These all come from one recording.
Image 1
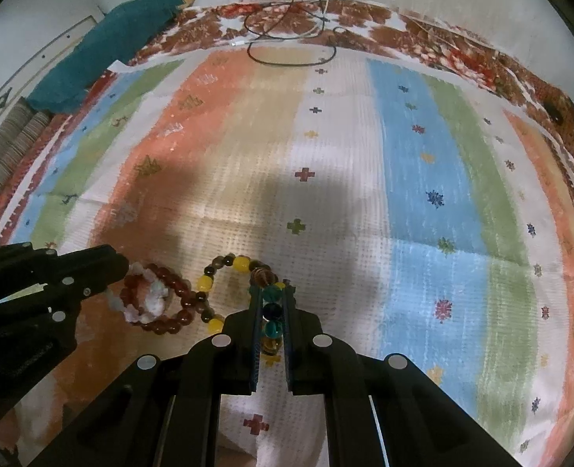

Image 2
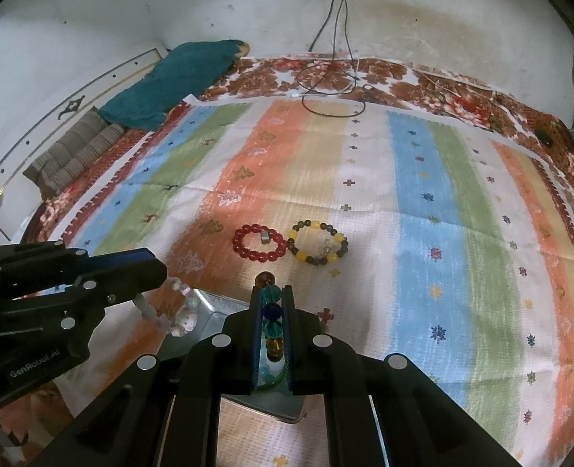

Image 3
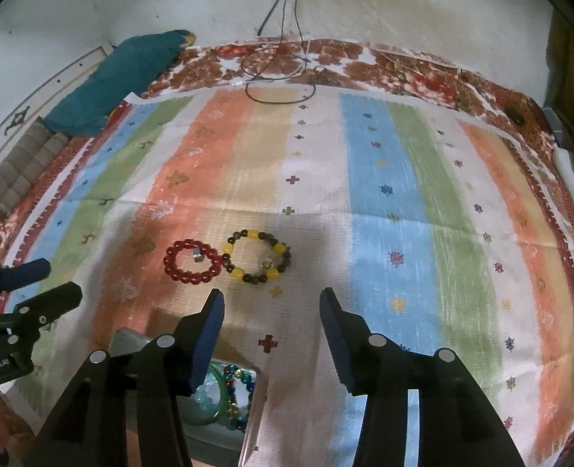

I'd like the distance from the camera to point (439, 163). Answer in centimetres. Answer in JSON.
{"value_cm": 37.8}
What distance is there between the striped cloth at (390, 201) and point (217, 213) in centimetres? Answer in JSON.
{"value_cm": 24.5}
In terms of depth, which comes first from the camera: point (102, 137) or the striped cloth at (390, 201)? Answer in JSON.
{"value": "striped cloth at (390, 201)"}
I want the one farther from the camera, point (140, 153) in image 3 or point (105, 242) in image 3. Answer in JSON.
{"value": "point (140, 153) in image 3"}
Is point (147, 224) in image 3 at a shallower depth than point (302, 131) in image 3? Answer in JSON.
{"value": true}
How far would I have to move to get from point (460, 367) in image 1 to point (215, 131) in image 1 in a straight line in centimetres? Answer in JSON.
{"value_cm": 36.4}
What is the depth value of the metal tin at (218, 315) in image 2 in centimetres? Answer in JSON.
{"value_cm": 25.0}
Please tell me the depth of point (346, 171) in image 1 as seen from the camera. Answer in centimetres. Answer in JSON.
{"value_cm": 23.5}
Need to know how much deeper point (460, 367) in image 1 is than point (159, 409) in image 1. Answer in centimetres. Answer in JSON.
{"value_cm": 9.4}
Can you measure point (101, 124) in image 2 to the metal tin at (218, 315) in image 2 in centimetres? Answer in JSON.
{"value_cm": 86.8}
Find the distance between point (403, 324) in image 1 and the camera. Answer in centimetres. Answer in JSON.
{"value_cm": 16.7}
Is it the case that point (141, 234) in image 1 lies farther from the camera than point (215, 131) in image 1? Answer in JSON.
{"value": false}
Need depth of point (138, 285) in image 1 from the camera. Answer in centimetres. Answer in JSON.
{"value_cm": 18.8}
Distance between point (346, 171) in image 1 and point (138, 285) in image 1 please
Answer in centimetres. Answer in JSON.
{"value_cm": 23.0}
